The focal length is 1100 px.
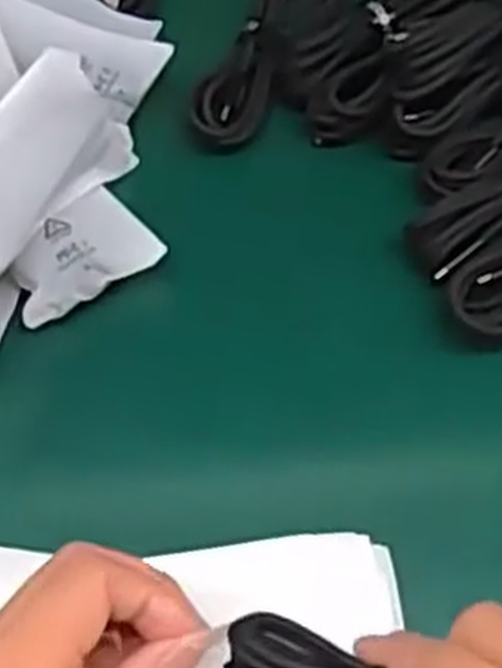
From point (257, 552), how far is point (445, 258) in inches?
5.54

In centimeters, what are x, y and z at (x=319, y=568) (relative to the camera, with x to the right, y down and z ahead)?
(2.4, 8.3, 38.8)

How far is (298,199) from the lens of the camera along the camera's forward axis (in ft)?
1.501

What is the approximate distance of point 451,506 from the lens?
0.437m

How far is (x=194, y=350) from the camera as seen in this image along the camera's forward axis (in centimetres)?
44.7

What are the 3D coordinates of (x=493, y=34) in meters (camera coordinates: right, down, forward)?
(0.103, -0.127, 0.467)

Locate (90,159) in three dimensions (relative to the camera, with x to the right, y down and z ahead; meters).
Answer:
(-0.066, -0.071, 0.452)

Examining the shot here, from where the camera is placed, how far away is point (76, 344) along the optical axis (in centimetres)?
44.3

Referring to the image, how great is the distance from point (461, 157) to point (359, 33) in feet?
0.243

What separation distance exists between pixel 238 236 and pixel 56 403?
0.329 ft

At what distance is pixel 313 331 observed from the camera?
0.452 metres

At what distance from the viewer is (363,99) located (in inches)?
18.35

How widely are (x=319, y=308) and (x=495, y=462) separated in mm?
94

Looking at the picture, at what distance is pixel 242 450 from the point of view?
17.56 inches

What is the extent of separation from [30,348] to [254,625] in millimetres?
159

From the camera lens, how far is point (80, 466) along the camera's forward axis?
43.3 centimetres

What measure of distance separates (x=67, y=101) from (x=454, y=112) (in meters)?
0.162

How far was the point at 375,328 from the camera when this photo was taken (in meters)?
0.452
